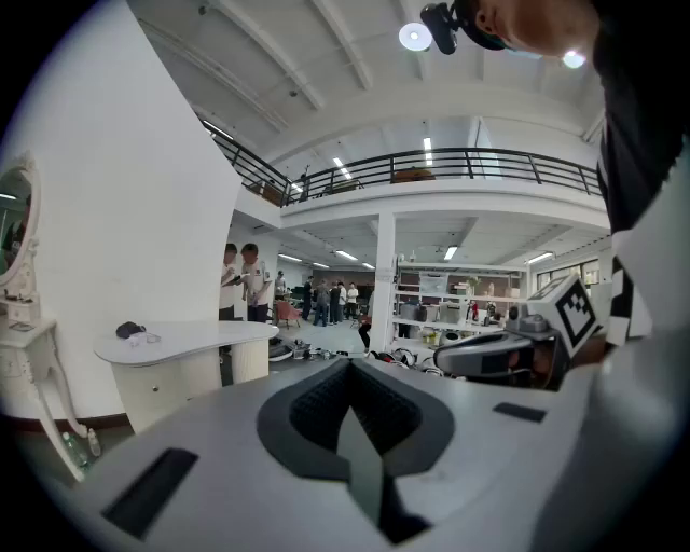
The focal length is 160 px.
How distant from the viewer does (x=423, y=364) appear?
1.560m

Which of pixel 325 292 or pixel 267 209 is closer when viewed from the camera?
pixel 267 209

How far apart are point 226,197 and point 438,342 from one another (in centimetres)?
328.0

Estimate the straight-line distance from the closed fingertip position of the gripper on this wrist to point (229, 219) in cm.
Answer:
158.5

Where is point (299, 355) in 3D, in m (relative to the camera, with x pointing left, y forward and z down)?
(0.708, 2.253, 1.178)

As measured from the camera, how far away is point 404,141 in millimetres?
4323

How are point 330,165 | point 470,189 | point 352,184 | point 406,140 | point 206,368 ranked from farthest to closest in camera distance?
point 330,165 → point 406,140 → point 352,184 → point 470,189 → point 206,368

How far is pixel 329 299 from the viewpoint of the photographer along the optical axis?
5672 mm

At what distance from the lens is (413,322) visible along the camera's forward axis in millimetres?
2113

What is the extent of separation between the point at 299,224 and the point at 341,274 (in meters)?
3.301

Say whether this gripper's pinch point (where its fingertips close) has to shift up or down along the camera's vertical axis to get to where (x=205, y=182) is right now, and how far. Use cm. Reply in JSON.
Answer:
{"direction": "up", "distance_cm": 79.7}

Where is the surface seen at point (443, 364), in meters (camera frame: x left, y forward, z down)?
(-0.107, 0.151, 0.097)

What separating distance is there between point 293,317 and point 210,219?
4.150 meters

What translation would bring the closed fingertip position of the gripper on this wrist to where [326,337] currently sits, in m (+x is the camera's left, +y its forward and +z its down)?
(0.535, 3.955, 1.540)

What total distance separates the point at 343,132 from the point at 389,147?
89.68 inches

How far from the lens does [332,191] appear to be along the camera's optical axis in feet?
10.249

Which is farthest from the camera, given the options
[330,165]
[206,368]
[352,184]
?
[330,165]

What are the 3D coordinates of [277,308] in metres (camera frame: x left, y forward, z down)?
(2.021, 4.525, 0.942)

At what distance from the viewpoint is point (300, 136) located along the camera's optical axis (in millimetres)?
3773

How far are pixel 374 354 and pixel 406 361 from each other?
39.2cm

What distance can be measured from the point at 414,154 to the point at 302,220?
2566 millimetres

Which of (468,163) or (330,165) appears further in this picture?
(330,165)

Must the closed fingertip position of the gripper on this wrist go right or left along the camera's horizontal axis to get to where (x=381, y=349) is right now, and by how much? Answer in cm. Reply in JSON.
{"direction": "right", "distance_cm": 50.1}

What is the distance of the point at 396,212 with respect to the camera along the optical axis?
92.38 inches

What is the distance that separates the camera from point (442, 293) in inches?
80.16

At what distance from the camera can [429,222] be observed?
2.978 metres

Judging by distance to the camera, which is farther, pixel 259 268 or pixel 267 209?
pixel 267 209
